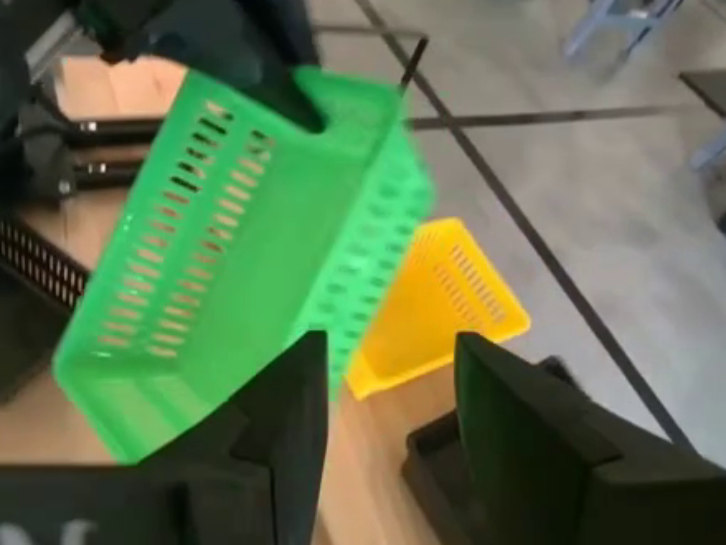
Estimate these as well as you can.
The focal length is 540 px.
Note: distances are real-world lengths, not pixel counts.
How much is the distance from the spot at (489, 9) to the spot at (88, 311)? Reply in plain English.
The direct distance between the spot at (489, 9) and the spot at (88, 311) works out to 338.7cm.
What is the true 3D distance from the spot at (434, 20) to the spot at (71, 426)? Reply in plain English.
A straight line from the spot at (434, 20) to the spot at (71, 426) would be 292.8cm long.
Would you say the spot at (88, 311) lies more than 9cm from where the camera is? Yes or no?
yes
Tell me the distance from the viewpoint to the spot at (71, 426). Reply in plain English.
In camera coordinates, the spot at (71, 426) has a depth of 36.3cm.
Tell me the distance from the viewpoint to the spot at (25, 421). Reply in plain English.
Seen from the camera, the spot at (25, 421) lies at a depth of 35.5cm.
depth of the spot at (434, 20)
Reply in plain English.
The scene depth at the spot at (434, 20) is 284.5cm.
